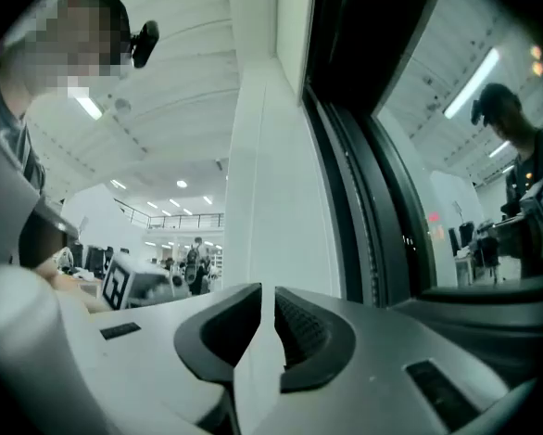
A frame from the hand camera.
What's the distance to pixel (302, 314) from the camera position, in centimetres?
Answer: about 6.8 centimetres
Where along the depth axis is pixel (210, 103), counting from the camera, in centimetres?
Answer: about 117.7 centimetres
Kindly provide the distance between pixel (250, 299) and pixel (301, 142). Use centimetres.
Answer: about 40.7 centimetres
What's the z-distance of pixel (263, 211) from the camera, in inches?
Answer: about 12.1 inches
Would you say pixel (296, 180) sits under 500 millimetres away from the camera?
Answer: yes
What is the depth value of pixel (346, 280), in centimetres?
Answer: about 24.1 centimetres
